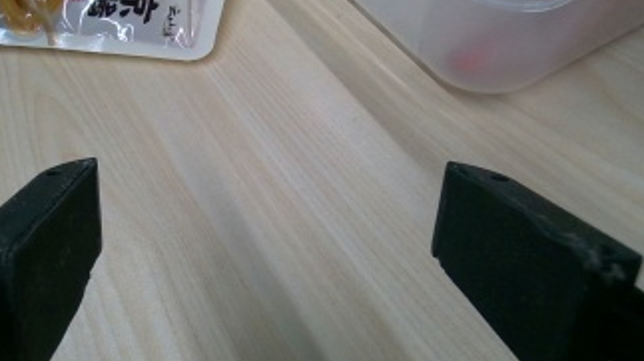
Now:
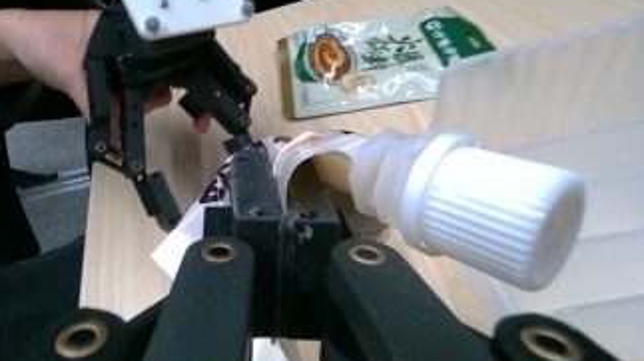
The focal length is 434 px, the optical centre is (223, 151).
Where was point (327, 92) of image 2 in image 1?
out of view
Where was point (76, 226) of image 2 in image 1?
out of view
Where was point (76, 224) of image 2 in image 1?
out of view
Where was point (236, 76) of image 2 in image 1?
out of view
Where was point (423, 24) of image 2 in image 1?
out of view
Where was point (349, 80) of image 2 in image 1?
out of view
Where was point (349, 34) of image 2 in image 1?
out of view
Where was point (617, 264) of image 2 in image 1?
out of view
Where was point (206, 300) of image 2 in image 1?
on the gripper
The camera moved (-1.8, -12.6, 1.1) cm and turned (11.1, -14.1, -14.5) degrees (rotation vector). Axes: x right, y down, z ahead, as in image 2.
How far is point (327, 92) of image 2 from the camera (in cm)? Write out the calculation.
Match in image 1: out of view, so can't triangulate
Depth by eye: about 36.1 cm
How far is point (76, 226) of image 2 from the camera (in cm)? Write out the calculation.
Match in image 1: out of view, so can't triangulate
Depth by eye: about 120.7 cm
